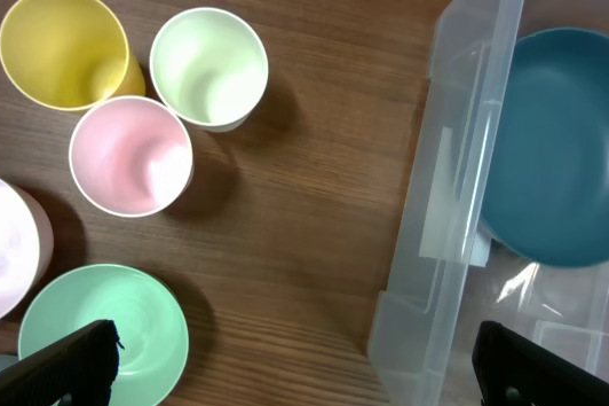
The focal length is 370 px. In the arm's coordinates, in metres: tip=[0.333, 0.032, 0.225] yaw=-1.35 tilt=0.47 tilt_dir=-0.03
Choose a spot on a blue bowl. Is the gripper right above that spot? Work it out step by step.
Blue bowl: at (574, 200)
Going straight down, the gripper lands at: (262, 245)
Error right in the picture ≈ 0.302 m
Error up in the picture ≈ 0.044 m
Picture right, in the arm's axes = (cos(yaw), sin(yaw)) = (cos(-1.35), sin(-1.35)) = (0.219, -0.976)
Picture up, in the arm's axes = (-sin(yaw), cos(yaw)) = (0.976, 0.219)
Move = error right × picture right + error up × picture up = 0.302 × (0.219, -0.976) + 0.044 × (0.976, 0.219) = (0.109, -0.285) m
Goal = tip + move = (0.333, 0.032) + (0.109, -0.285) = (0.442, -0.253) m
Distance to move = √(0.109² + (-0.285)²) = 0.305 m
Lined up (within 0.02 m)? 0.305 ≥ 0.02, so no
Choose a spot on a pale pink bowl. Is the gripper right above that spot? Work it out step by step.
Pale pink bowl: at (131, 153)
Going straight down, the gripper lands at: (262, 245)
Error right in the picture ≈ -0.110 m
Error up in the picture ≈ 0.079 m
Picture right, in the arm's axes = (cos(yaw), sin(yaw)) = (cos(-1.35), sin(-1.35)) = (0.219, -0.976)
Picture up, in the arm's axes = (-sin(yaw), cos(yaw)) = (0.976, 0.219)
Move = error right × picture right + error up × picture up = -0.110 × (0.219, -0.976) + 0.079 × (0.976, 0.219) = (0.053, 0.125) m
Goal = tip + move = (0.333, 0.032) + (0.053, 0.125) = (0.386, 0.157) m
Distance to move = √(0.053² + 0.125²) = 0.136 m
Lined up (within 0.02 m)? 0.136 ≥ 0.02, so no
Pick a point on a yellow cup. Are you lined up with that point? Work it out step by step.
Yellow cup: at (70, 62)
Going straight down, the gripper lands at: (262, 245)
Error right in the picture ≈ -0.151 m
Error up in the picture ≈ 0.146 m
Picture right, in the arm's axes = (cos(yaw), sin(yaw)) = (cos(-1.35), sin(-1.35)) = (0.219, -0.976)
Picture up, in the arm's axes = (-sin(yaw), cos(yaw)) = (0.976, 0.219)
Move = error right × picture right + error up × picture up = -0.151 × (0.219, -0.976) + 0.146 × (0.976, 0.219) = (0.109, 0.179) m
Goal = tip + move = (0.333, 0.032) + (0.109, 0.179) = (0.442, 0.211) m
Distance to move = √(0.109² + 0.179²) = 0.210 m
Lined up (within 0.02 m)? 0.210 ≥ 0.02, so no
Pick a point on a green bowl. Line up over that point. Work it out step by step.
Green bowl: at (108, 291)
Going straight down, the gripper lands at: (262, 245)
Error right in the picture ≈ -0.130 m
Error up in the picture ≈ -0.037 m
Picture right, in the arm's axes = (cos(yaw), sin(yaw)) = (cos(-1.35), sin(-1.35)) = (0.219, -0.976)
Picture up, in the arm's axes = (-sin(yaw), cos(yaw)) = (0.976, 0.219)
Move = error right × picture right + error up × picture up = -0.130 × (0.219, -0.976) + (-0.037) × (0.976, 0.219) = (-0.065, 0.119) m
Goal = tip + move = (0.333, 0.032) + (-0.065, 0.119) = (0.268, 0.151) m
Distance to move = √((-0.065)² + 0.119²) = 0.136 m
Lined up already (within 0.02 m)? 0.136 ≥ 0.02, so no
